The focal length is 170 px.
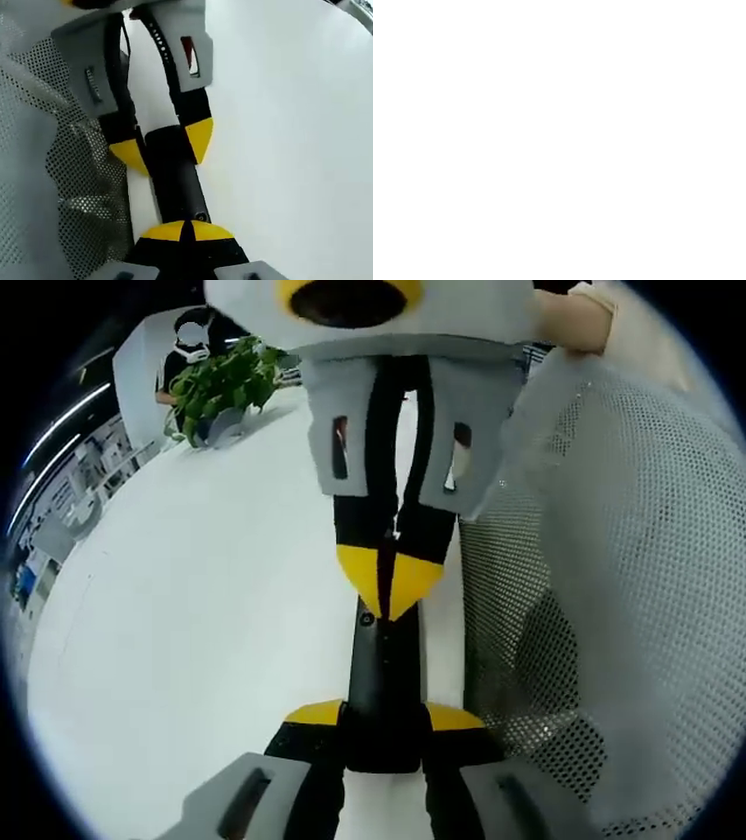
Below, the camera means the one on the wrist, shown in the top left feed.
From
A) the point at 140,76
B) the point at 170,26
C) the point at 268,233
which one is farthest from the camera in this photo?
the point at 140,76

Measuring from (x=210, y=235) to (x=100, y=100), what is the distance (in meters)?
0.105

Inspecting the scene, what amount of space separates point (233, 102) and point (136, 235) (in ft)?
0.549

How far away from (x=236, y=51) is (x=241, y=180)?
0.175m

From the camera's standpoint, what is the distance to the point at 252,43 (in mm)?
224

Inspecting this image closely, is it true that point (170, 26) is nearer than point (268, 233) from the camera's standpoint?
Yes

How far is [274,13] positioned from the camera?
0.904ft

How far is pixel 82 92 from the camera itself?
0.297 ft

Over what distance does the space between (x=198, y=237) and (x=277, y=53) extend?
26.5 cm

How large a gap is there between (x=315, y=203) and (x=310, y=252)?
0.054m

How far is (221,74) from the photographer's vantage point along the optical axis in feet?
0.652

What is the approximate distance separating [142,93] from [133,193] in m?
0.113

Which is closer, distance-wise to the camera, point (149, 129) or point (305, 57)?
point (149, 129)

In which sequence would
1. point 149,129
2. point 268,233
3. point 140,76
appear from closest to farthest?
1. point 268,233
2. point 149,129
3. point 140,76

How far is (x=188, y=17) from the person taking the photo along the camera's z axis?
0.079m

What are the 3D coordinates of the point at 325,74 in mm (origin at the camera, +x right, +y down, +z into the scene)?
(226, -109, 201)

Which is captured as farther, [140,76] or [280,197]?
[140,76]

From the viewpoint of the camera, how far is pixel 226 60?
0.684ft

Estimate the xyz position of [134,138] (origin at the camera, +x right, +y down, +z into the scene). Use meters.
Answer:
(-0.037, -0.001, 0.121)

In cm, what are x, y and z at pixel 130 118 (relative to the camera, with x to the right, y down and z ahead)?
(-3.9, -1.5, 11.6)

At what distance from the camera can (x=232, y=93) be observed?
187 millimetres

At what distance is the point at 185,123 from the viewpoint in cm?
12.2

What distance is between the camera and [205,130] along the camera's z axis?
0.421ft
